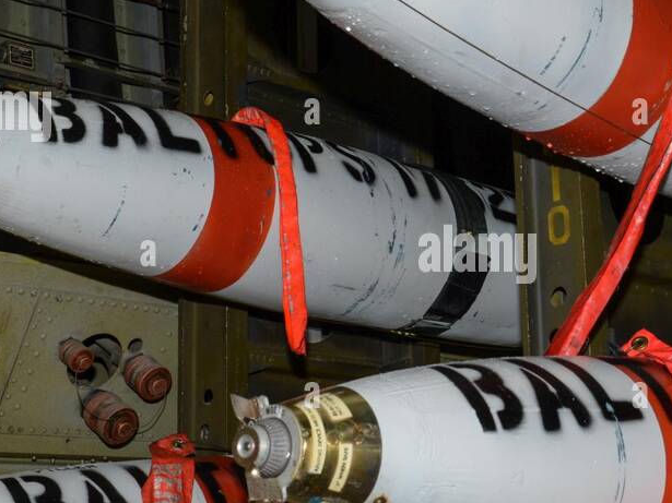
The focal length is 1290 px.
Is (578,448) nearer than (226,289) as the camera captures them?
Yes

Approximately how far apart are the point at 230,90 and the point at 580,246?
1.34m

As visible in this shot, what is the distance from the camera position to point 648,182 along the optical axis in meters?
2.51

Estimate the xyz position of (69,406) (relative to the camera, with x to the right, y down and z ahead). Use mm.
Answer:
(-722, 425, 3596)

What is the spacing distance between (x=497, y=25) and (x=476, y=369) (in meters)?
0.63

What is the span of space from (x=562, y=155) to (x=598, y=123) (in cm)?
24

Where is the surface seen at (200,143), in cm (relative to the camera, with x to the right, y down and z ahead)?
(-32, -26, 313)

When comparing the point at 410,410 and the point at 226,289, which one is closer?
the point at 410,410

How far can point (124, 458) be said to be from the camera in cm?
372

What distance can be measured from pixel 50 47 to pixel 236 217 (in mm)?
1015

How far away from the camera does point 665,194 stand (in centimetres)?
292

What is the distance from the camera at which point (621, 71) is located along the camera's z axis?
2444 mm

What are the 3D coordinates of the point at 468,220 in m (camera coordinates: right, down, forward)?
(0.36, -0.08, 3.54)

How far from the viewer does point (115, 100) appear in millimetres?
3722

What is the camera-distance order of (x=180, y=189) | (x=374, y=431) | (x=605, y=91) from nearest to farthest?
1. (x=374, y=431)
2. (x=605, y=91)
3. (x=180, y=189)

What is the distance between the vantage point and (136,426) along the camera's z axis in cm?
361

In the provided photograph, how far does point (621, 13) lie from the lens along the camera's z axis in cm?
245

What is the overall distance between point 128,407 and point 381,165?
3.20ft

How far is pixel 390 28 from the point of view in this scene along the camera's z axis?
7.49 ft

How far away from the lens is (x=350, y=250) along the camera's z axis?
323 cm

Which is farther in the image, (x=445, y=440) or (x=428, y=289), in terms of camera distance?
(x=428, y=289)

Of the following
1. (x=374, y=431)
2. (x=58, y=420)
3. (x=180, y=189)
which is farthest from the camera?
(x=58, y=420)

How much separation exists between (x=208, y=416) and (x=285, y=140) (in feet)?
2.57
